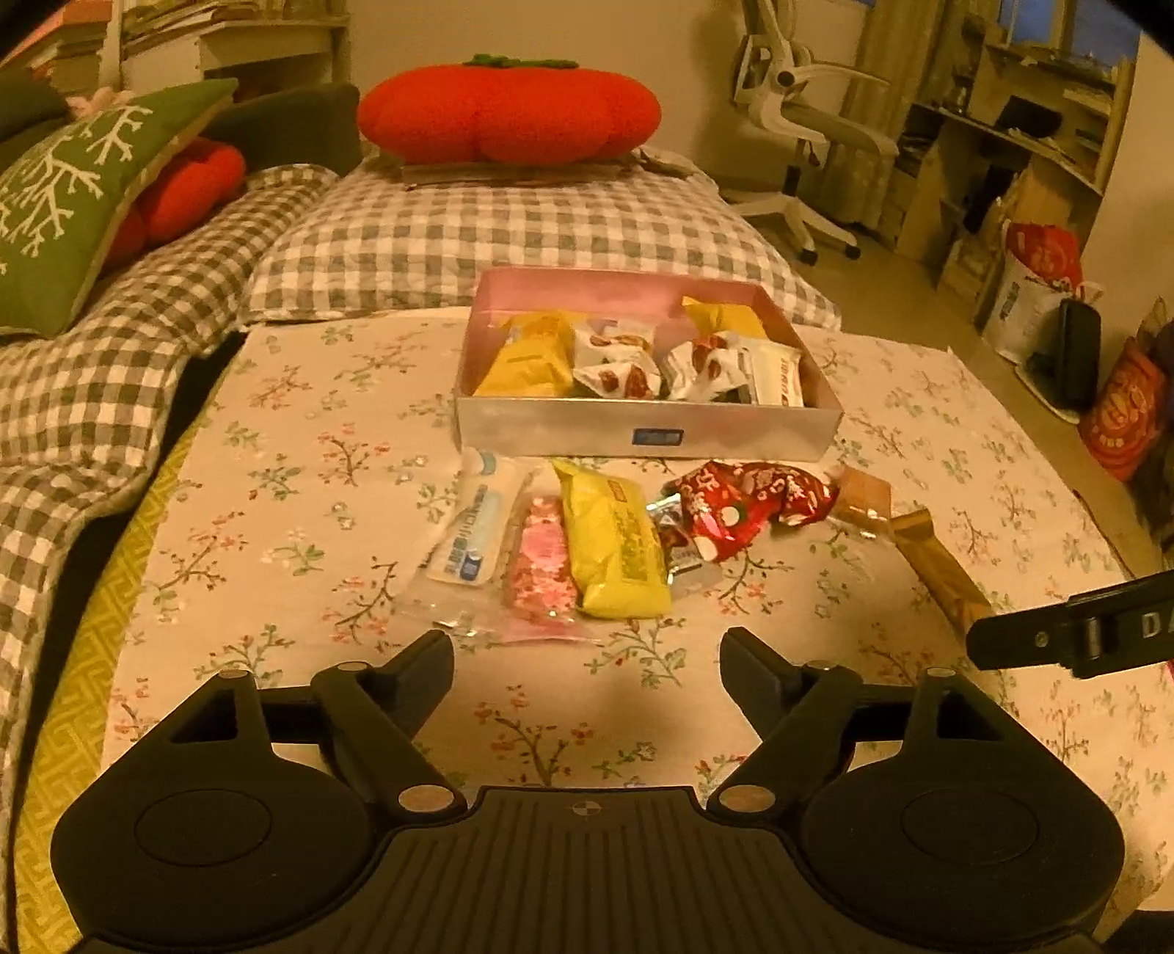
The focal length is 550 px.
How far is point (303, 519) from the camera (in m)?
0.286
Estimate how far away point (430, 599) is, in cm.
25.7
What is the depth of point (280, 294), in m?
0.394
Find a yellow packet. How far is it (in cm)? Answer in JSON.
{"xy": [617, 558], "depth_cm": 24.4}
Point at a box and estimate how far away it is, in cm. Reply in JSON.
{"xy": [507, 425], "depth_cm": 32.3}
